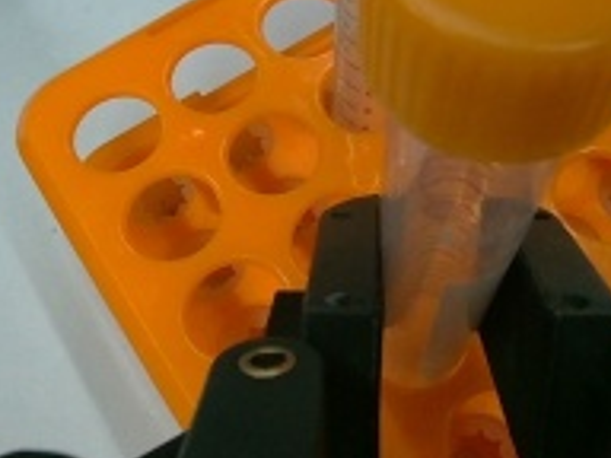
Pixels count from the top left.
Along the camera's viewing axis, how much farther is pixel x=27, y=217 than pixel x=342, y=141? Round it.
5 centimeters

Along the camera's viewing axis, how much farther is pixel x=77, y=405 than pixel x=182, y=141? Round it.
3 centimeters

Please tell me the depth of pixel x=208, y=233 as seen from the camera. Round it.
13 centimeters

